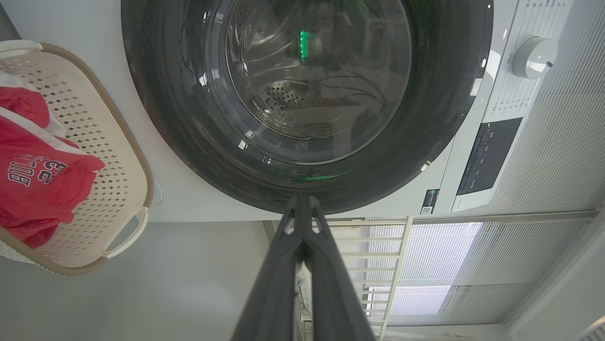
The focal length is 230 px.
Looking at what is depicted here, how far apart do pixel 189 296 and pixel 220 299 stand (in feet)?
0.904

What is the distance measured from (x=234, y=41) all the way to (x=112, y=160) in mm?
322

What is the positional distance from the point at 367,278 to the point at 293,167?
5.931ft

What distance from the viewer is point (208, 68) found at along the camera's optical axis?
14.29 inches

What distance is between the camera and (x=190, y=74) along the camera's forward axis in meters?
0.336

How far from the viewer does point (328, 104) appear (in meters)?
0.410

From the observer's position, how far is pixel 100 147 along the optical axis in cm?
41.8

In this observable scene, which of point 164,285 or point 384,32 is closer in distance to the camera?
point 384,32

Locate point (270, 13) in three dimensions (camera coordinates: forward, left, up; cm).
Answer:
(36.0, 4.8, 23.4)

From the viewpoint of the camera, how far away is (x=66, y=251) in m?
0.341

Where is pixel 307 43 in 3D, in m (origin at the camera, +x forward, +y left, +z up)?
(0.372, -0.010, 0.193)

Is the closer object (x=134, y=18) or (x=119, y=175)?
(x=134, y=18)

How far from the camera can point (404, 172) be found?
38.2 cm

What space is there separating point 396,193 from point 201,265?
31.94 inches

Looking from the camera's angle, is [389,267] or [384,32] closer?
[384,32]

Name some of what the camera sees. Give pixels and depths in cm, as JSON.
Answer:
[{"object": "door", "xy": [307, 95], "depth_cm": 41.1}]

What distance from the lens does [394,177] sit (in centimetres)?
39.0

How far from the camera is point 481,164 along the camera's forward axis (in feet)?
1.414
